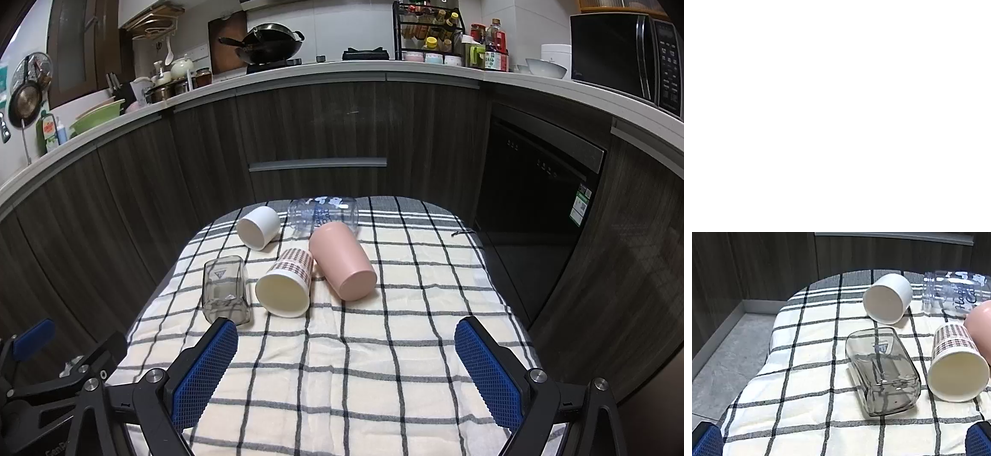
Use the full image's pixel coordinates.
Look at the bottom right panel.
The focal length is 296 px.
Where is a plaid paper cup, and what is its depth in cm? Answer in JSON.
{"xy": [956, 363], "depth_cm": 31.4}
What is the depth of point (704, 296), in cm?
105.8
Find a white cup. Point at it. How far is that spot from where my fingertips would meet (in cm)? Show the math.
Where the fingertips would meet: pixel (843, 416), depth: about 13.1 cm
White cup: pixel (887, 303), depth: about 44.9 cm
Ahead = object depth - fingertip depth = 44.9 - 13.1 = 31.8 cm
Right of the fingertips: about 6.7 cm
Down from the fingertips: about -9.0 cm
Straight-line distance = sqrt(ahead^2 + right^2 + down^2) = sqrt(31.8^2 + 6.7^2 + (-9.0)^2) = 33.7 cm
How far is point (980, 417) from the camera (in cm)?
31.0
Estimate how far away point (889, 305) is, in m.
0.448
